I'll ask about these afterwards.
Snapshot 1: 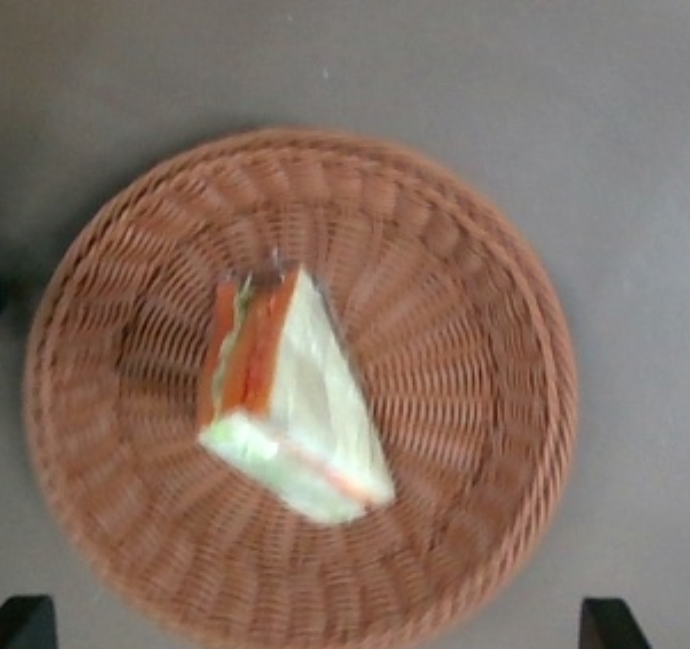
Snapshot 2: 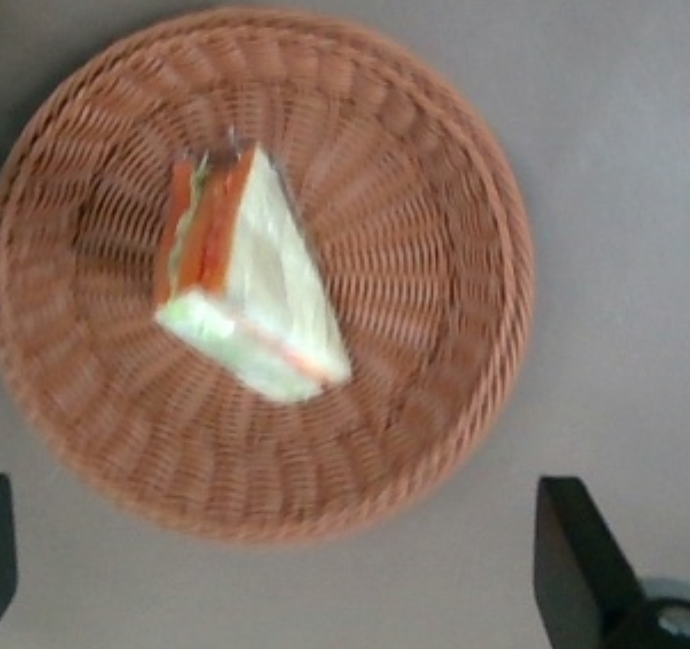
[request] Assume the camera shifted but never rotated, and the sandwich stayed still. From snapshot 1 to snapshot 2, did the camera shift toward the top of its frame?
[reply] No
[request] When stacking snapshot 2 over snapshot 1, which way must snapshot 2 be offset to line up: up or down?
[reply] Down
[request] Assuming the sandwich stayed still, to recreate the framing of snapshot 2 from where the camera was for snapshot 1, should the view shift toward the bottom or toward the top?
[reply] Toward the bottom
